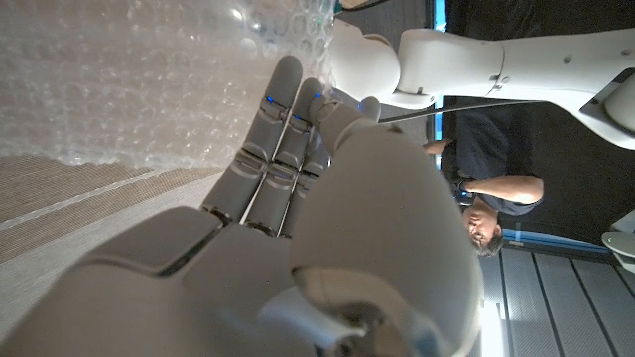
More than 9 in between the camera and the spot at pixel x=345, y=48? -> Yes
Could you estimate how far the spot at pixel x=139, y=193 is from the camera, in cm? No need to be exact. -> 53 cm
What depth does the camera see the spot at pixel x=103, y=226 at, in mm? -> 486 mm
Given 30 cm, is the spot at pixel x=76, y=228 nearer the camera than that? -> No
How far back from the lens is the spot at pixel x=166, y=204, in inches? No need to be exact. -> 23 in
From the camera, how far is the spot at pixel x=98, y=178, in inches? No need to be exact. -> 19 in
